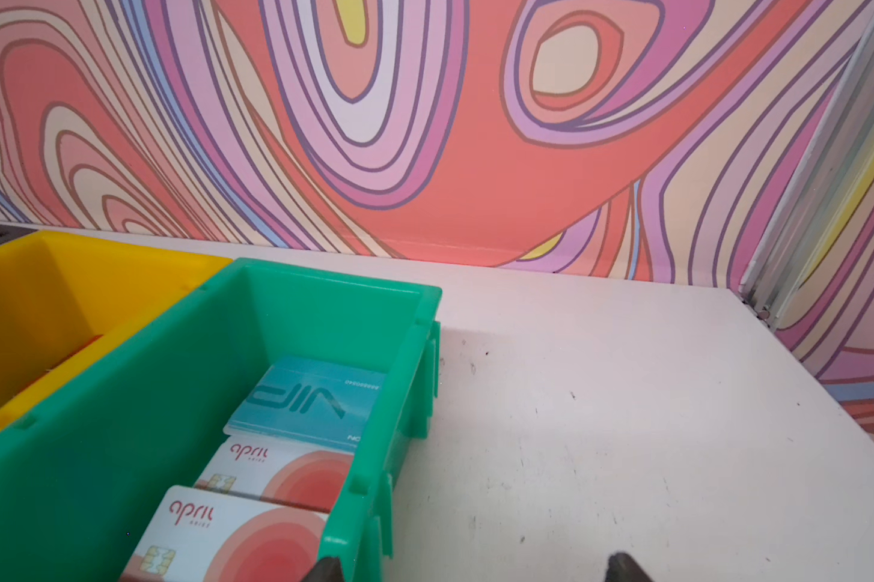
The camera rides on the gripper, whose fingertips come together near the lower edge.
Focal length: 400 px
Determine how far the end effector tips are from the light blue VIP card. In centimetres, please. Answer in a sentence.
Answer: I'd put it at 16.0 cm.
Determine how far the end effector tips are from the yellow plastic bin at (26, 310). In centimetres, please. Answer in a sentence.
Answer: I'd put it at 29.1 cm.
